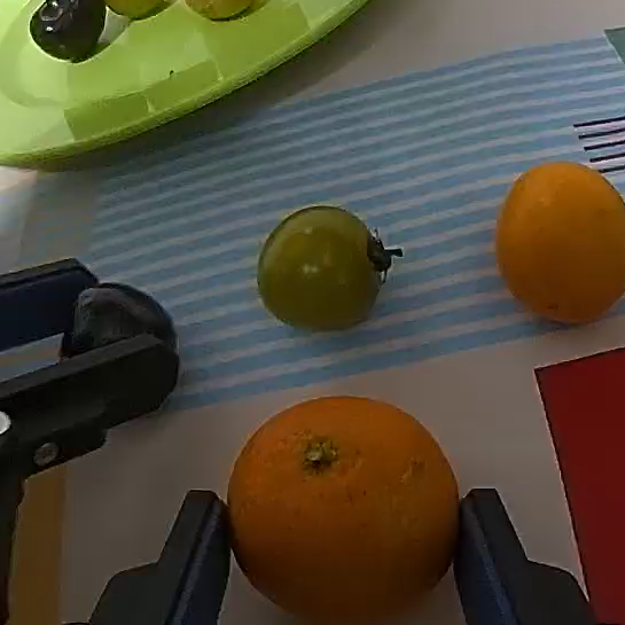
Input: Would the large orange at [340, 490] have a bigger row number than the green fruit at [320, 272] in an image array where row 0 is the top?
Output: yes
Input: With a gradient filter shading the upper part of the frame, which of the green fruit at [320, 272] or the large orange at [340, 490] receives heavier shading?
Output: the green fruit
